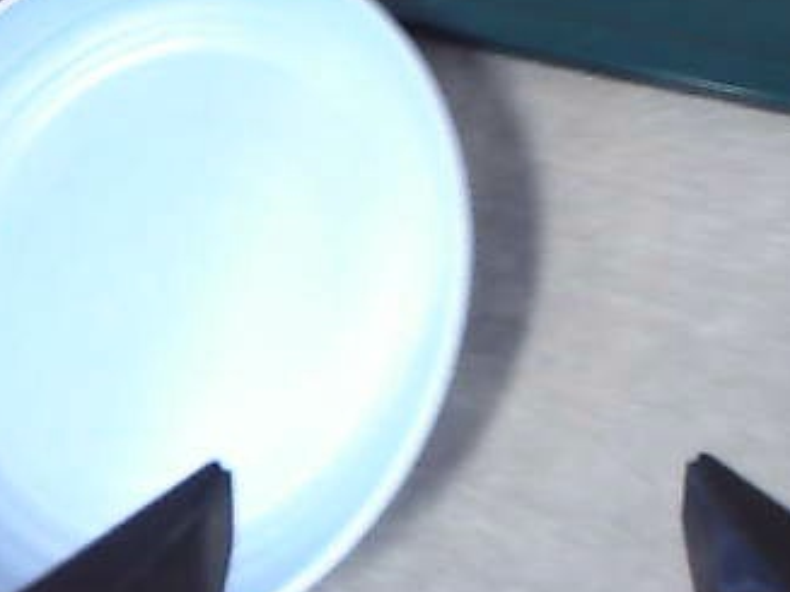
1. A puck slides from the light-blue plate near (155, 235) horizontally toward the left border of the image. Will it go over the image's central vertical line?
no
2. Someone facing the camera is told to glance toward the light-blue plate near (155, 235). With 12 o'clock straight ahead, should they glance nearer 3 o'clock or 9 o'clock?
3 o'clock
